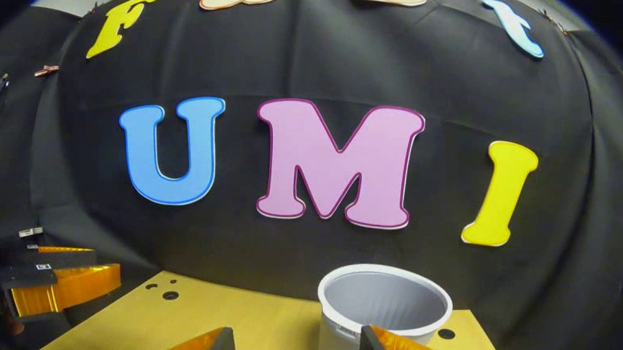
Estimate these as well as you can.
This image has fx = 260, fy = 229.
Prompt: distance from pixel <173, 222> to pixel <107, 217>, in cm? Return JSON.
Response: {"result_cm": 27}

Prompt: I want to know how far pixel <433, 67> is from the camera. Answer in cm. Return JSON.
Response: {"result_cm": 45}

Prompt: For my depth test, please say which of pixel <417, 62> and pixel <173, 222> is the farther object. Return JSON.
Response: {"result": "pixel <173, 222>"}

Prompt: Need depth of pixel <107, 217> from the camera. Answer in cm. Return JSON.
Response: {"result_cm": 61}

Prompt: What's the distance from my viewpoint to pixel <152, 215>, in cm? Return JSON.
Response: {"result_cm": 61}

